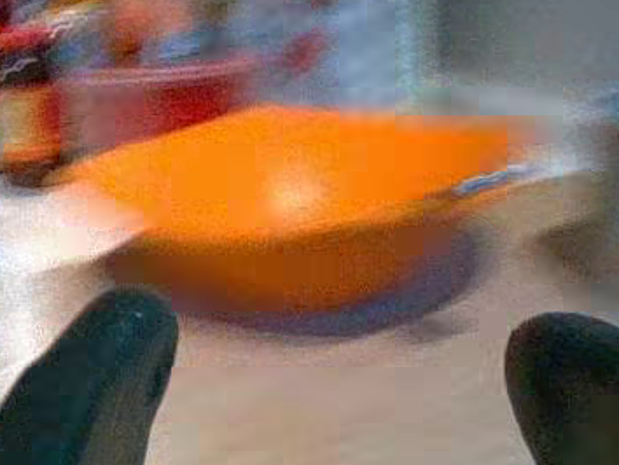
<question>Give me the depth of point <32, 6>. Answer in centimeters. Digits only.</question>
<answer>51</answer>
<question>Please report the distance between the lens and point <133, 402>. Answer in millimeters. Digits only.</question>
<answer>83</answer>
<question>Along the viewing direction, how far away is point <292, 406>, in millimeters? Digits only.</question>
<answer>235</answer>
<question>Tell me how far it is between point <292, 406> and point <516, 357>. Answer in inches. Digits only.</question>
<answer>6</answer>
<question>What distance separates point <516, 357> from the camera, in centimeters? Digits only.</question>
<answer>10</answer>
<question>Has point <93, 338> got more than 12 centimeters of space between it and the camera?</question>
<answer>No</answer>
